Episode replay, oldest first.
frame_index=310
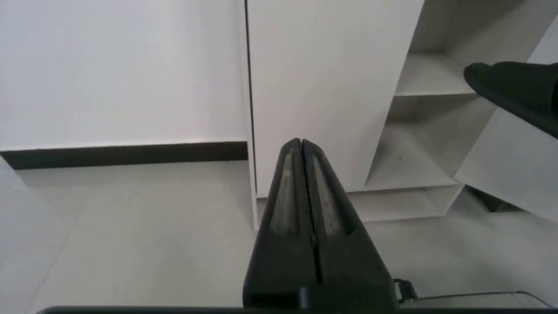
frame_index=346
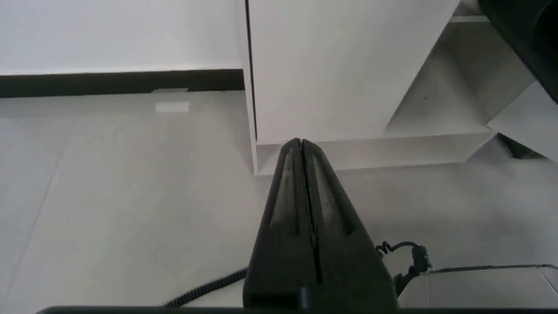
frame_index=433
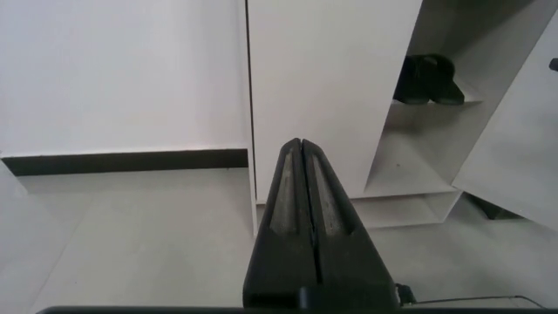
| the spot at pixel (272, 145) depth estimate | 0.316 metres |
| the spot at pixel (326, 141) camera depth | 0.320 metres |
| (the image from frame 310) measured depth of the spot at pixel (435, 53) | 0.417 metres |
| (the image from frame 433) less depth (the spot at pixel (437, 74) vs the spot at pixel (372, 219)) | The spot at pixel (437, 74) |
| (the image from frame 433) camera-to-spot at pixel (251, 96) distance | 0.273 metres |
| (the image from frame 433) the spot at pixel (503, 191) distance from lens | 0.379 metres |
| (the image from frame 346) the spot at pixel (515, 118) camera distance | 0.331 metres |
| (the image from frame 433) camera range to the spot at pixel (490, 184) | 0.383 metres |
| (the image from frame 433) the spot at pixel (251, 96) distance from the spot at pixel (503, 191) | 0.362 metres |
